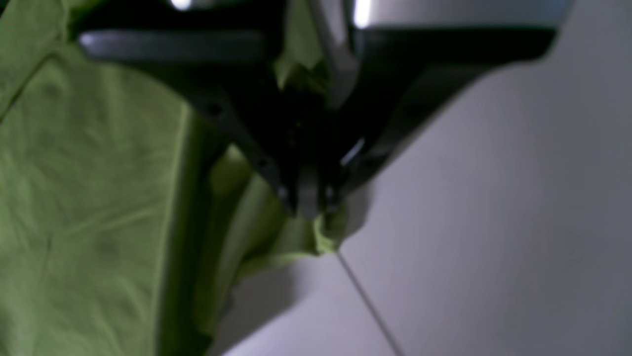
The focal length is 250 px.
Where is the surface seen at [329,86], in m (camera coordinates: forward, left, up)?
(0.117, -0.006, 0.042)

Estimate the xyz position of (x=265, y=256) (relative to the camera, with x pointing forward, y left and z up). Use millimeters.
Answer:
(123, 24, -39)

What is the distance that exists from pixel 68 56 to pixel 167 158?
0.307 feet

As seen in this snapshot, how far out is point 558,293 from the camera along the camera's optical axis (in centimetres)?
10.1

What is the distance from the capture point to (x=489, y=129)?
107 mm

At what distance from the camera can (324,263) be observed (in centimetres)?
12.2

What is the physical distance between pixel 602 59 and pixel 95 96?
241mm

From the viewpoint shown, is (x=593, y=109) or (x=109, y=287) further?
(x=109, y=287)

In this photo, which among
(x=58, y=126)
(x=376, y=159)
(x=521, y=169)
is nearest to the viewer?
(x=376, y=159)

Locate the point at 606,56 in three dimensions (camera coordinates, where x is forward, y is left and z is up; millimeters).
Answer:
(97, -114, 47)

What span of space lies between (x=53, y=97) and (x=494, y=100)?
0.235 metres

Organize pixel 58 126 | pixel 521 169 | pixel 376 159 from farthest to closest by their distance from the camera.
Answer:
pixel 58 126 → pixel 521 169 → pixel 376 159

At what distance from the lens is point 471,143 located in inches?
4.28

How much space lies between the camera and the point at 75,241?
5.81 inches

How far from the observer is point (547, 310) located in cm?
10.2

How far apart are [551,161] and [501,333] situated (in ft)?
0.230

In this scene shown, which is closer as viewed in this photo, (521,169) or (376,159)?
(376,159)

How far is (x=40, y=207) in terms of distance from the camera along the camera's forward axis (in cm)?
15.6

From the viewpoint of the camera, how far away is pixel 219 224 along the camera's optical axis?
12.3 cm

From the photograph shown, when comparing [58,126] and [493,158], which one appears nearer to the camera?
[493,158]

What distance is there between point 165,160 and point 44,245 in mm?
94

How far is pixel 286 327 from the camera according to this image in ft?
0.414

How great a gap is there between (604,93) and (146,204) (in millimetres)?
210
